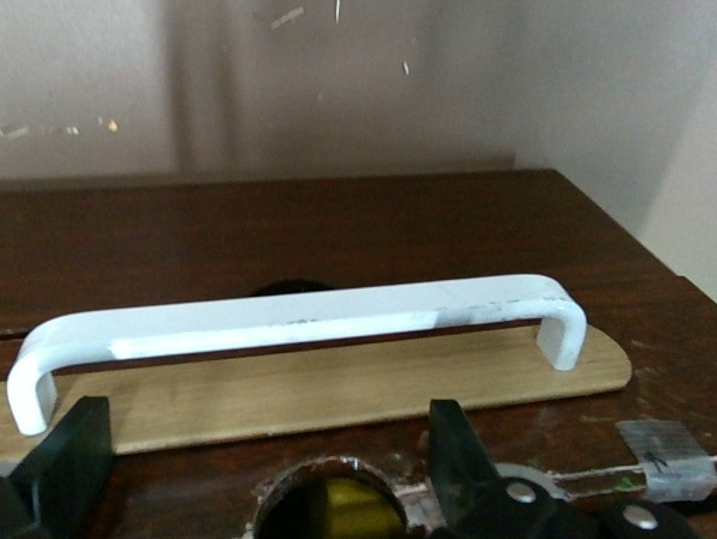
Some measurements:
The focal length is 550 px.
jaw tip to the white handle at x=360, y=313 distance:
4.3 cm.
